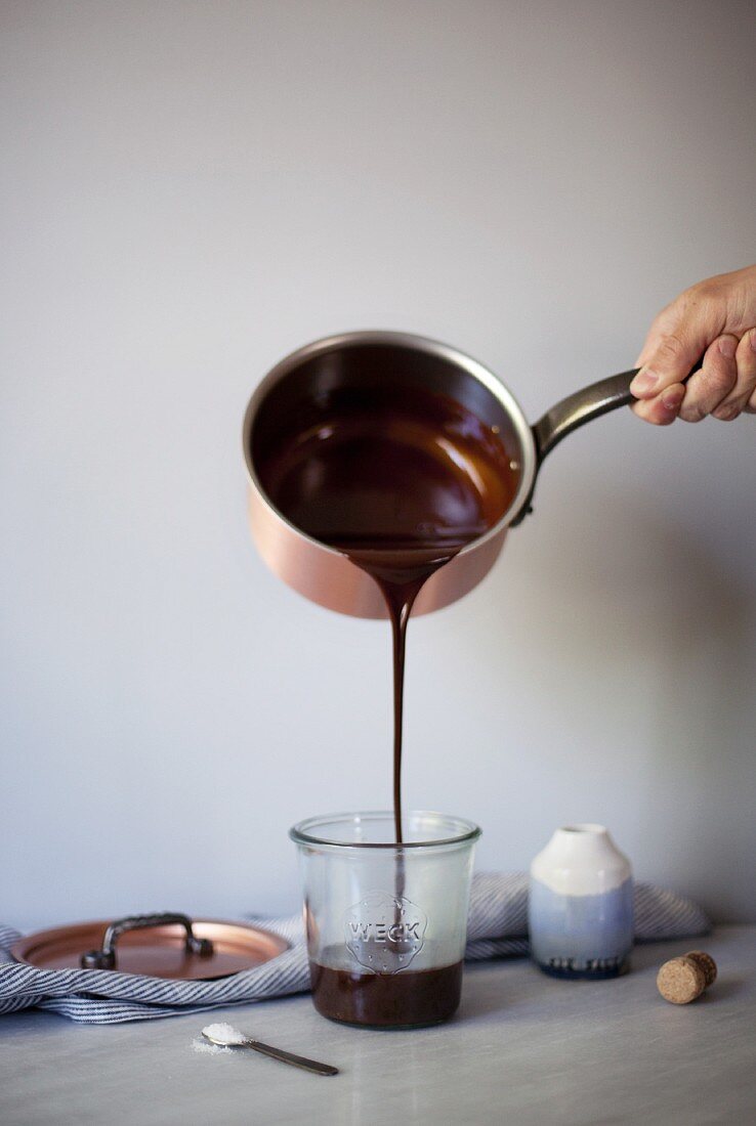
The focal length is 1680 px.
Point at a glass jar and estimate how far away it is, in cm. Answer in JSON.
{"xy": [386, 915], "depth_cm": 85.3}
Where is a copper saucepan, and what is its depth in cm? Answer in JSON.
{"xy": [426, 373], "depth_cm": 97.1}
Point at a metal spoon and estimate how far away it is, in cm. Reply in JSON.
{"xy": [275, 1054], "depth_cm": 81.8}
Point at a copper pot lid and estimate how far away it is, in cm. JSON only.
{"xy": [153, 947], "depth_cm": 98.8}
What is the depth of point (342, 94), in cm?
107.3
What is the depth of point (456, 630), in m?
1.080
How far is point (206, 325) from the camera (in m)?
1.063
